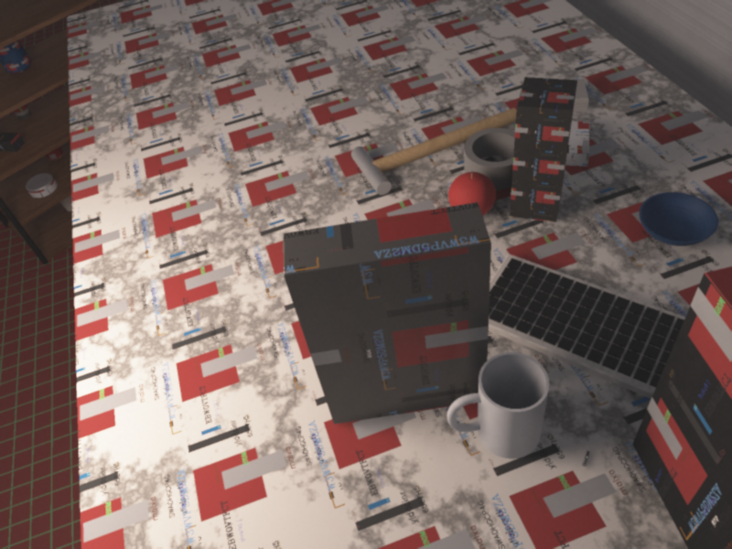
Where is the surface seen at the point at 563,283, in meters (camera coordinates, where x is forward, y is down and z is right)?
(0.866, 0.012, 0.270)

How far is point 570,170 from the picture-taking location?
1.04m

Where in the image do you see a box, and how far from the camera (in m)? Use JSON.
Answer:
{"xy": [541, 146], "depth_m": 0.870}

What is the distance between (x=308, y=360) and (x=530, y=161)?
16.43 inches

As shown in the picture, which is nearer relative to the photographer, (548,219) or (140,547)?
(140,547)

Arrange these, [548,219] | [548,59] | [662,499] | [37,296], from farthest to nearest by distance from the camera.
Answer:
[37,296], [548,59], [548,219], [662,499]

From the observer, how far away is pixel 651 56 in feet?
4.62

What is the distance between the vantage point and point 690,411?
1.880 ft

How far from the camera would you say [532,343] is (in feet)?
2.67

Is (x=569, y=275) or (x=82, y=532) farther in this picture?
(x=569, y=275)

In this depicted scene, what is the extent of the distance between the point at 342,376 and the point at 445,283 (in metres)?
0.18

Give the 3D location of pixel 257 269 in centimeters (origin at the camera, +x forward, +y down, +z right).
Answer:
(97.9, -0.8, -16.8)

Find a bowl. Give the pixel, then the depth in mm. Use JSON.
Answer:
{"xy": [678, 219], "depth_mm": 934}

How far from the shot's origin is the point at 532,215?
969 millimetres

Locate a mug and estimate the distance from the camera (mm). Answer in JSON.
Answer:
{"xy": [511, 391], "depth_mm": 751}

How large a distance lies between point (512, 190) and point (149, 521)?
2.164 ft

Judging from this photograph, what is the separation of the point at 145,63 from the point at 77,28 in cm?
31.8

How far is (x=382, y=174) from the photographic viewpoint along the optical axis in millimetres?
1054

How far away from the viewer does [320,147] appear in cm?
116.2

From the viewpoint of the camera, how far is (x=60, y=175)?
2.03 meters
